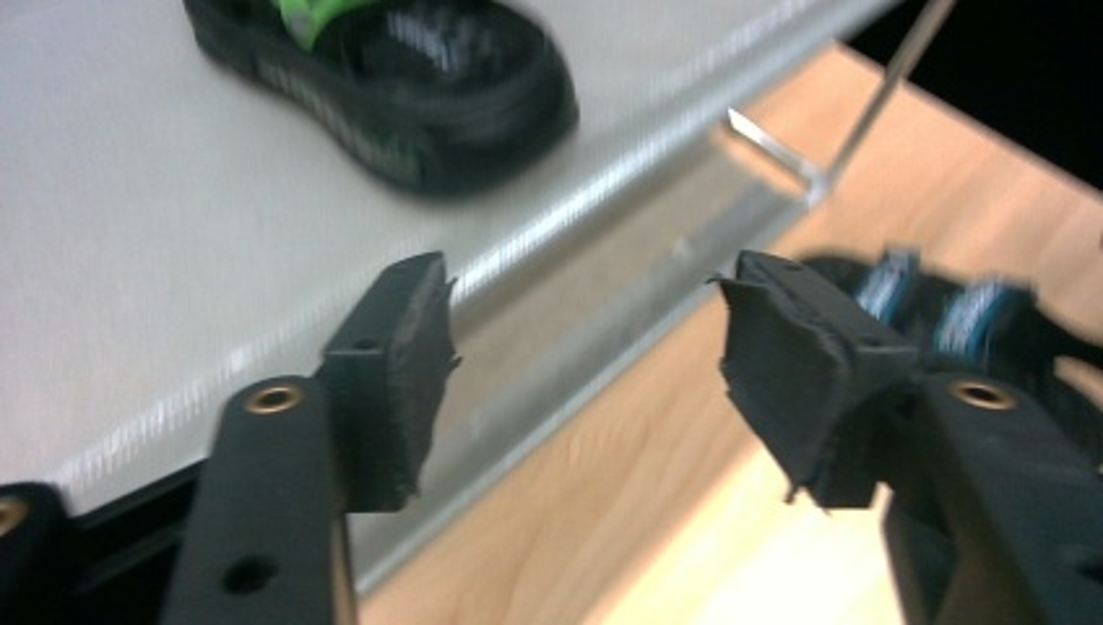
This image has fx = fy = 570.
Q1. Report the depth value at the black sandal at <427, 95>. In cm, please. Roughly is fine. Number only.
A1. 16

